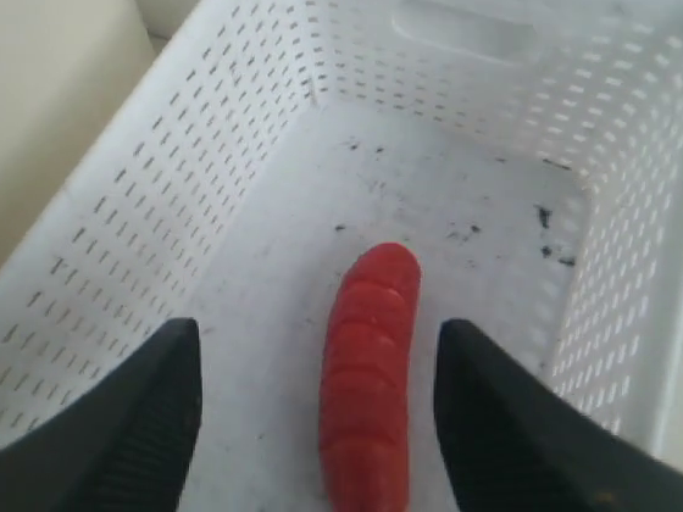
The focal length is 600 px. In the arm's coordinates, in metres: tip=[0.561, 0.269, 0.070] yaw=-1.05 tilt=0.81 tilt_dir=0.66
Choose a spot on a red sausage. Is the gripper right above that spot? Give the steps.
Red sausage: pixel (370, 354)
Where the gripper would land: (345, 403)
Offset right in the image ≈ 0.007 m
Offset up in the image ≈ 0.014 m
Image right, in the arm's axes = (cos(yaw), sin(yaw)) = (cos(-1.05), sin(-1.05)) = (0.498, -0.867)
Image up, in the arm's axes = (-sin(yaw), cos(yaw)) = (0.867, 0.498)
Move = offset right · image right + offset up · image up = 0.007 · (0.498, -0.867) + 0.014 · (0.867, 0.498) = (0.016, 0.001) m
Goal = tip + move = (0.561, 0.269) + (0.016, 0.001) = (0.577, 0.270) m
Length of the move = √(0.016² + 0.001²) = 0.016 m
Lined up (within 0.02 m)? 0.016 < 0.02, so yes
